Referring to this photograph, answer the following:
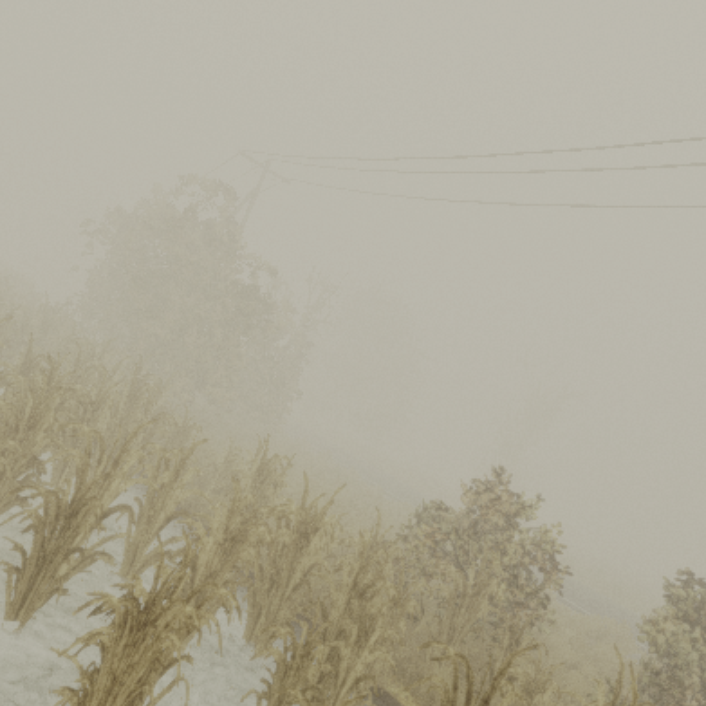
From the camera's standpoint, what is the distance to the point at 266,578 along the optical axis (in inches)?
252

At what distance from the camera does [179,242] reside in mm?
19567

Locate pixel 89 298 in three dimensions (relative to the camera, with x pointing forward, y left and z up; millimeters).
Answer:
(23684, 10307, 2048)

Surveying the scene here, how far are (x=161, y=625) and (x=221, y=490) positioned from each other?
7039 mm

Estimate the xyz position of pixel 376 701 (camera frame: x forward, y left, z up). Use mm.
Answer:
(6317, -278, -3938)

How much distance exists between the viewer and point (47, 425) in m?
6.69

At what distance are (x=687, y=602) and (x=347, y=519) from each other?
28.1ft

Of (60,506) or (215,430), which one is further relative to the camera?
(215,430)

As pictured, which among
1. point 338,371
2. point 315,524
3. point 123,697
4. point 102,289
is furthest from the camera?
point 338,371

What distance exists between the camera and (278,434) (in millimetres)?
25420

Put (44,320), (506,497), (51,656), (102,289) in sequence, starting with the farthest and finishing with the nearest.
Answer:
(102,289), (44,320), (506,497), (51,656)

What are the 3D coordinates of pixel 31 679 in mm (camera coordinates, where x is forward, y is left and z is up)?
(4626, 2524, -2598)

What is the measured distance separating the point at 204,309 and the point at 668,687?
54.2 feet

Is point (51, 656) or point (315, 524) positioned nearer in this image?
point (51, 656)

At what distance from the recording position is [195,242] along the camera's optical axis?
66.5 feet

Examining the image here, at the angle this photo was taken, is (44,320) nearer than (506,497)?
No

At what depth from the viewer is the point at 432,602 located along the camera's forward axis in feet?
31.6

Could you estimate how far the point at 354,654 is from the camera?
5.25 meters

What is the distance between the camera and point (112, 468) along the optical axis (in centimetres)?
598

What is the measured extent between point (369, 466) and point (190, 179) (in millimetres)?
18263

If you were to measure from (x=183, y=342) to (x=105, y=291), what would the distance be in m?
6.71
